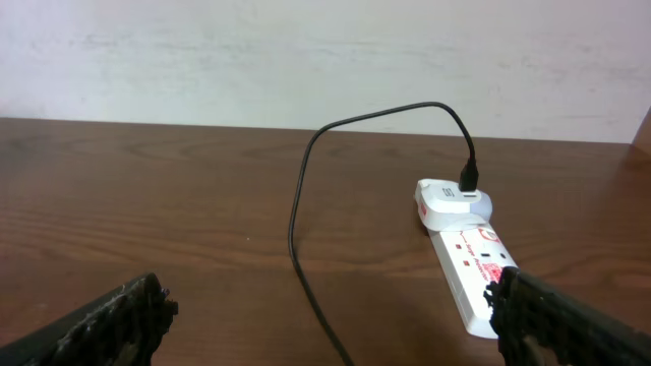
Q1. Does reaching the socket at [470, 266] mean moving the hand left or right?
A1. The socket at [470, 266]? right.

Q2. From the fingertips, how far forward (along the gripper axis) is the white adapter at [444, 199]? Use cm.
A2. The white adapter at [444, 199] is 22.1 cm ahead.

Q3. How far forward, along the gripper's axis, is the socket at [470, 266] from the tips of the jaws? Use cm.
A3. 16.3 cm or so.

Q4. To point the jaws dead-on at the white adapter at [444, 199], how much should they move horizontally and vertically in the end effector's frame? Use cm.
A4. Move 12.0 cm to the right and 8.2 cm down.

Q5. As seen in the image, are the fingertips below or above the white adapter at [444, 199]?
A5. The fingertips appear below the white adapter at [444, 199] in the image.

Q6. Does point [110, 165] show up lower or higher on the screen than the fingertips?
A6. Point [110, 165] is higher in the shot.

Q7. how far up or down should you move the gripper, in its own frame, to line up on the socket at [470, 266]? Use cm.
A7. The gripper's vertical error to the socket at [470, 266], expressed in its own frame, is 11.9 cm down.

